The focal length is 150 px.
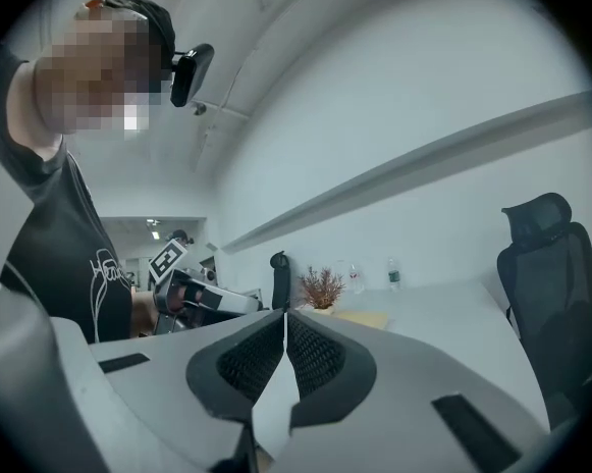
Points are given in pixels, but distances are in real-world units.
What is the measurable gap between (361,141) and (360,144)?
2.1 cm

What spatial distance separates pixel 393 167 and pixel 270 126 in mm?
1320

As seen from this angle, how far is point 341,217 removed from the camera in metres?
1.110

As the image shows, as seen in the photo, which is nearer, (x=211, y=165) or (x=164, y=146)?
(x=164, y=146)

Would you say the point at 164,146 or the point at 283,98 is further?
the point at 164,146

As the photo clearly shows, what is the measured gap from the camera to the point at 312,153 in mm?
1087

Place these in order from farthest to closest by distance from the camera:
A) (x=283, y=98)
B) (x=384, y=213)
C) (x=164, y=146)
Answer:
(x=164, y=146), (x=283, y=98), (x=384, y=213)

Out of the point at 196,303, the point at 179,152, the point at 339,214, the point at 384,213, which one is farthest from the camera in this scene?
the point at 179,152

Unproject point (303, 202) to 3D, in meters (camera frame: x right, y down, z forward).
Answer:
(0.057, -0.266, 1.182)

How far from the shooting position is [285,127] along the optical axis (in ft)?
4.185

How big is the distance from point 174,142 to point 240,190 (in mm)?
1542

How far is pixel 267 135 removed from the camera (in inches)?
58.56

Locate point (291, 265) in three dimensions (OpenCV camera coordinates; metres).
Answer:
(-0.039, 0.289, 1.513)

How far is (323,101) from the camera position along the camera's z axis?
96.7cm

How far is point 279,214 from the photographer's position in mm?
1391

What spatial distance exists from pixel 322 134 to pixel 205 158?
2.372 m

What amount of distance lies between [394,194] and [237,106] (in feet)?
6.860

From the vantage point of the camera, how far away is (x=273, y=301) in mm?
1508

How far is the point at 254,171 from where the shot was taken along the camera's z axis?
5.558 ft

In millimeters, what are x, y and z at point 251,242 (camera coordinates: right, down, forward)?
(-624, 78, 2087)

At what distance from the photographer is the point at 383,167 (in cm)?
78.8

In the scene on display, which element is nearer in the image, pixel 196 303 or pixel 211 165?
pixel 196 303

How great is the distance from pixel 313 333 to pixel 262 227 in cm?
167.4
